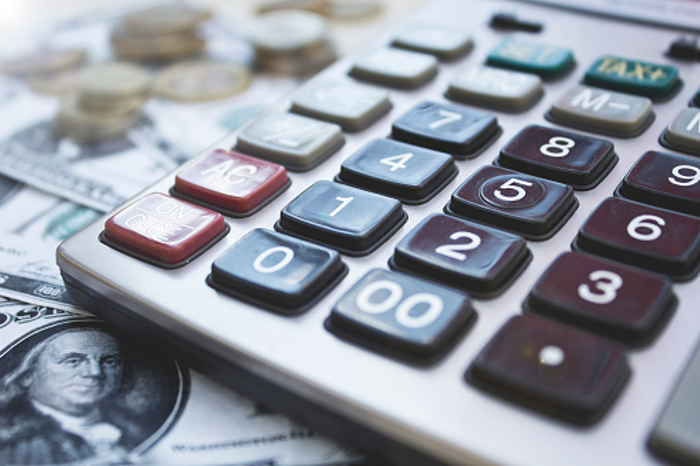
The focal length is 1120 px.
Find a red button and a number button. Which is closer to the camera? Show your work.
Red button: pixel (164, 228), depth ≈ 16.1 cm
Number button: pixel (552, 369), depth ≈ 13.6 cm
Depths: 13.6 < 16.1
Answer: number button
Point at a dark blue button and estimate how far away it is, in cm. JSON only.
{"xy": [402, 315], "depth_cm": 14.4}
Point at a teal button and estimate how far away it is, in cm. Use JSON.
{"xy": [633, 76], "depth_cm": 18.9}
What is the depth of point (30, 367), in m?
0.16
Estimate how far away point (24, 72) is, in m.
0.25
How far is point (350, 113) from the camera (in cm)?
18.3
